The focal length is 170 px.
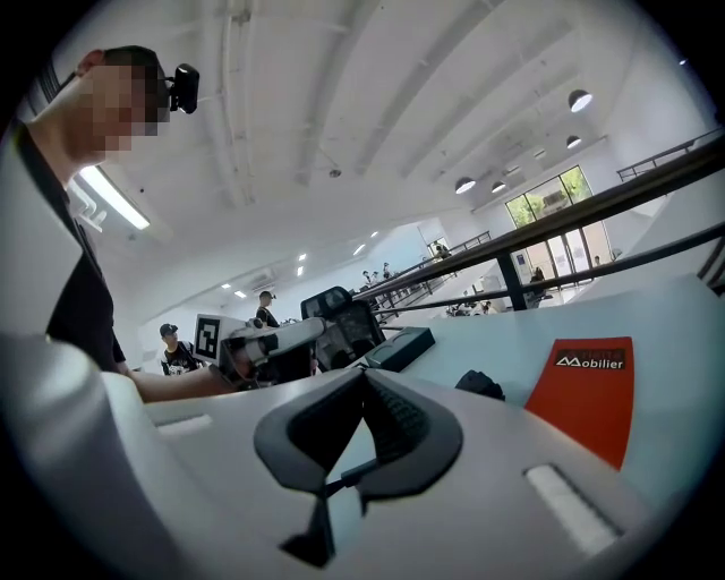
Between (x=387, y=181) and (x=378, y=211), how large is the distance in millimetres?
1127

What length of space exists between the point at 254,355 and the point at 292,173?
361.5 cm

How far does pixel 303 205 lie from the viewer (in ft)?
10.769

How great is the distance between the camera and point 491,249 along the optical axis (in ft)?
1.979

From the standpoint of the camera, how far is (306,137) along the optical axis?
2.178m

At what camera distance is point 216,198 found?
219.9 cm

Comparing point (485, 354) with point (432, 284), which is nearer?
point (485, 354)

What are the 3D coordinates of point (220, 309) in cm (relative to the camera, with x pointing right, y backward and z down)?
(-445.6, -430.0, 73.5)

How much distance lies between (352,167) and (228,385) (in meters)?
4.385

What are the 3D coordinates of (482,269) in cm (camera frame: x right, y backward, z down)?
(337.1, -437.9, -48.9)

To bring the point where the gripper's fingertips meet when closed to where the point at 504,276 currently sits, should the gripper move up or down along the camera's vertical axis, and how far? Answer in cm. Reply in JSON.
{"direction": "up", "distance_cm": 9.0}

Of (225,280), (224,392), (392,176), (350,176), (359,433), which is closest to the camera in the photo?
(224,392)

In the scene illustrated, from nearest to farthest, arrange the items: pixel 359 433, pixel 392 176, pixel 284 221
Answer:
pixel 359 433 → pixel 284 221 → pixel 392 176

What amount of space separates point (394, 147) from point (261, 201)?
316.5cm

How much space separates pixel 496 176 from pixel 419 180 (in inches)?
105.88

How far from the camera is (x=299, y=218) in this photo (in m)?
3.219

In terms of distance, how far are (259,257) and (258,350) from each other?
322.0 centimetres

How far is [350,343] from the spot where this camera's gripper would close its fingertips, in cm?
102.3

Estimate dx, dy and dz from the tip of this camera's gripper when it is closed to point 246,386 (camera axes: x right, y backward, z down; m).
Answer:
(-0.150, -0.073, 0.080)

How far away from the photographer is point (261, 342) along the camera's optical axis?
17.9 centimetres

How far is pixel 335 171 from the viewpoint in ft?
7.887

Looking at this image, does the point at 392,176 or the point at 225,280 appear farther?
the point at 392,176

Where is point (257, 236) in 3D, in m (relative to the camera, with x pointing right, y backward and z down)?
(-2.011, -2.819, -0.930)

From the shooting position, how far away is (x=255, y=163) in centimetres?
212.6

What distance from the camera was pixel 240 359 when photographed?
17.7 centimetres

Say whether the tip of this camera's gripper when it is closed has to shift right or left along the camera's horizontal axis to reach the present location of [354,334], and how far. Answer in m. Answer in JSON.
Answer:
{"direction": "left", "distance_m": 0.069}

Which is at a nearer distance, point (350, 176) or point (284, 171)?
point (284, 171)
